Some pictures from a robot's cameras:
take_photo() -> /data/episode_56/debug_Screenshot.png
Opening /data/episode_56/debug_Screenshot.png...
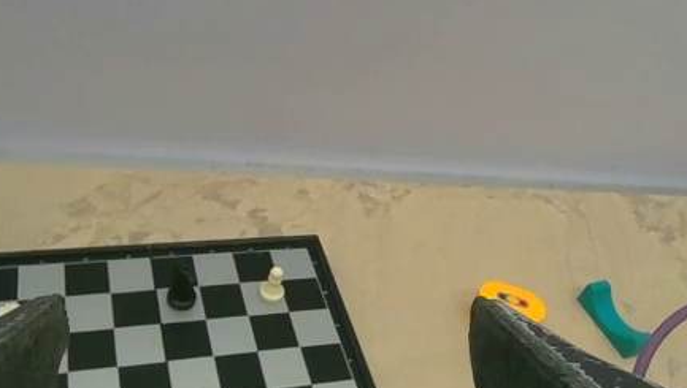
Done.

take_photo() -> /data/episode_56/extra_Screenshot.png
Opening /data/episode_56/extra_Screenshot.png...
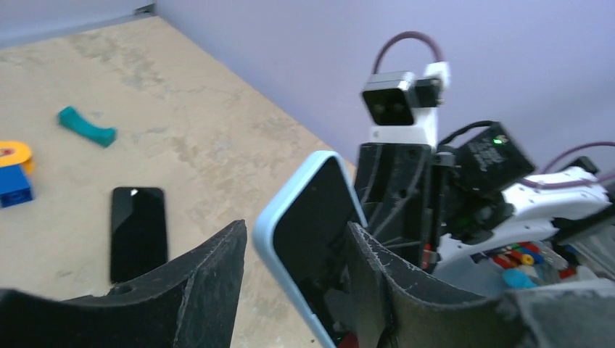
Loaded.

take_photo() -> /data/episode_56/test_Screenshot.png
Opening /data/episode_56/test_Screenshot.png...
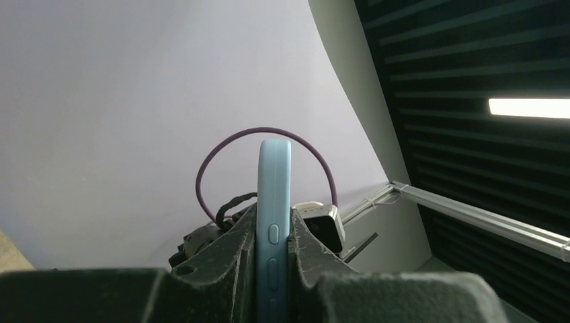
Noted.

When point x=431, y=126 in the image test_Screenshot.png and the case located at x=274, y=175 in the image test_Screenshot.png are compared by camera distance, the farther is point x=431, y=126 in the image test_Screenshot.png.
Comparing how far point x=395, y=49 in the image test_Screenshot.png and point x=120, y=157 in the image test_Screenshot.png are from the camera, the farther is point x=395, y=49 in the image test_Screenshot.png.
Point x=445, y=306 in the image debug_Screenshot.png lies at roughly 25.5 inches from the camera.
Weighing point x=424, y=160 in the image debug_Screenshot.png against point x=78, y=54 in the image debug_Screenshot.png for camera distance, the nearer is point x=78, y=54 in the image debug_Screenshot.png.
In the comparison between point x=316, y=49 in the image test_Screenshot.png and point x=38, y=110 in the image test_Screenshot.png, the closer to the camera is point x=38, y=110 in the image test_Screenshot.png.
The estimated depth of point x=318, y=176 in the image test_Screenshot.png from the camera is 34.7 inches.
